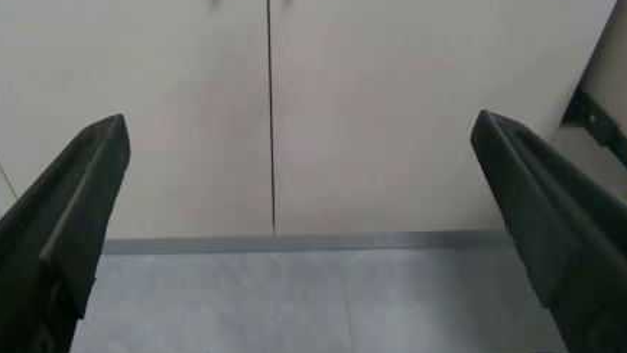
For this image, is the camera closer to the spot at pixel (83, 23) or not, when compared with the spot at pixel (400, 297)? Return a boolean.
True
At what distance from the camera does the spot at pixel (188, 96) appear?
61 centimeters, roughly.
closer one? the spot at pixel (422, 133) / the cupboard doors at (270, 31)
That would be the cupboard doors at (270, 31).
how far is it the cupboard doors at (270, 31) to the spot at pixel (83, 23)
Straight line: 22 centimeters.
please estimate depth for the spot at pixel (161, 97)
The spot at pixel (161, 97) sits about 61 centimeters away.
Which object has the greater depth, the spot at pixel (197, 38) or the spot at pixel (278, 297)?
The spot at pixel (278, 297) sits farther back.
